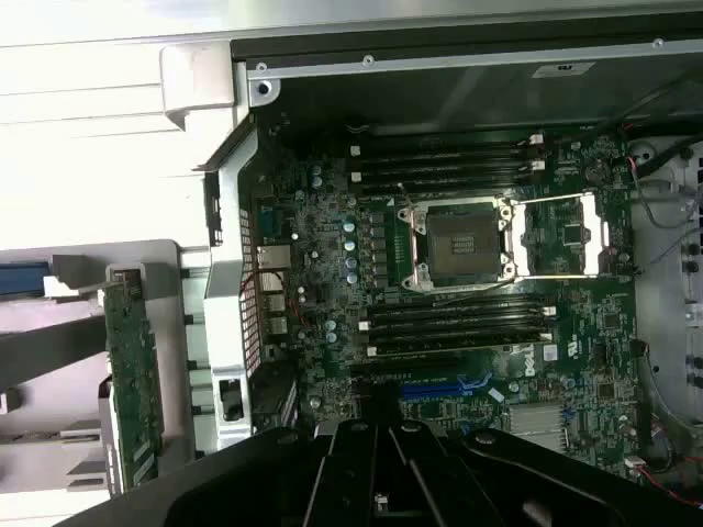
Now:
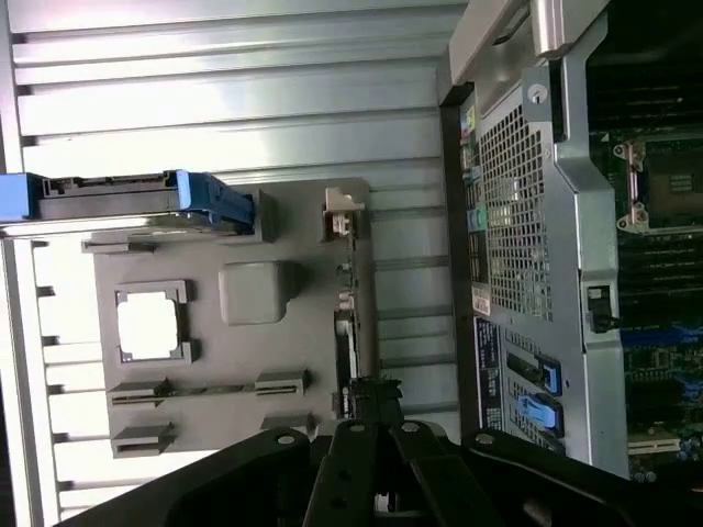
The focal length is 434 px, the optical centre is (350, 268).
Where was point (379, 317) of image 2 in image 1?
[189, 368]
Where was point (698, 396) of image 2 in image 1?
hidden
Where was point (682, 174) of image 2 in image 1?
[464, 236]
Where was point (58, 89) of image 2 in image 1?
out of view
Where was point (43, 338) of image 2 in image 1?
out of view
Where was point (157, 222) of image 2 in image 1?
out of view
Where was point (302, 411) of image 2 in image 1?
hidden
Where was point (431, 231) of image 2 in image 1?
hidden
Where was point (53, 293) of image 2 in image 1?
out of view
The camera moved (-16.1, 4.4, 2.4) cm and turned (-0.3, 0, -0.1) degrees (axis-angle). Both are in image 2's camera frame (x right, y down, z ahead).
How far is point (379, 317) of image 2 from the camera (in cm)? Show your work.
Same point in image 1: (189, 368)
Lens distortion: small
With the camera's turn undone = (189, 368) rotated by (0.3, 0, 0.1) degrees = (189, 365)
Parallax in x = 189 − 379 = -190 px
Pixels from centre = 189 − 350 = -161 px
Depth = (focal length × move right − pixels from centre × move ahead) ÷ parallax = (434 × (-16.1) − (-161) × 2.4) ÷ (-190) = (-6987.4 − (-386.4)) ÷ (-190) = -6601 ÷ (-190) = 34.7 cm
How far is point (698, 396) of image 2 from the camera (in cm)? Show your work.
Same point in image 1: hidden, so can't triangulate
Depth ≈ 33.3 cm
